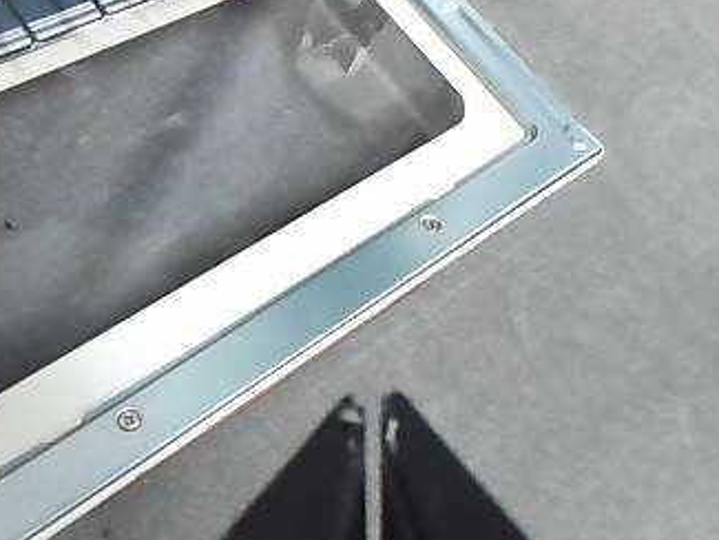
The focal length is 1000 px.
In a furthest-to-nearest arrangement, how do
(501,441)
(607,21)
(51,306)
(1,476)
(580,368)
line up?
(607,21) > (580,368) > (501,441) > (51,306) > (1,476)

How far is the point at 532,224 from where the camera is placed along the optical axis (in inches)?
16.08

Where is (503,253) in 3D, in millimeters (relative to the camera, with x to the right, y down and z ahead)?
(57, -7, 398)

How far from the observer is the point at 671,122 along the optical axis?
18.05 inches

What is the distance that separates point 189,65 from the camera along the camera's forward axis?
395mm

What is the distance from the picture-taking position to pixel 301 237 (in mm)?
331

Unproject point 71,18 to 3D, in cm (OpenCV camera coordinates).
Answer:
(-10.1, -8.8, 34.9)

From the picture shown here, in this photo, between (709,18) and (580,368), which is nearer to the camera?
(580,368)

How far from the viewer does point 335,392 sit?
1.152 ft

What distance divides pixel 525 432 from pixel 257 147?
146mm

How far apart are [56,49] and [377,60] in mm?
134

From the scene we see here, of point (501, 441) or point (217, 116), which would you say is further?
point (217, 116)

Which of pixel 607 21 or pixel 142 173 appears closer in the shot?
pixel 142 173

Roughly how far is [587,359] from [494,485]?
0.07 m

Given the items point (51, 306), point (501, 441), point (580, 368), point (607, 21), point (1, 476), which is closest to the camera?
point (1, 476)

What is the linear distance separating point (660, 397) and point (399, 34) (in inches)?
7.34

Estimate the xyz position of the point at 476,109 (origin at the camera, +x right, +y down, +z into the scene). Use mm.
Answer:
(45, -61, 378)

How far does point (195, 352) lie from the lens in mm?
301

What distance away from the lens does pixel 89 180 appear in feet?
1.18

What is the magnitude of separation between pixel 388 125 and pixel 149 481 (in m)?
0.17

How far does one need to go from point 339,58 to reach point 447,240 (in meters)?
0.12

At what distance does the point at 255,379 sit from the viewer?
0.30 metres

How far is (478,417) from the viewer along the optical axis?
0.36 meters
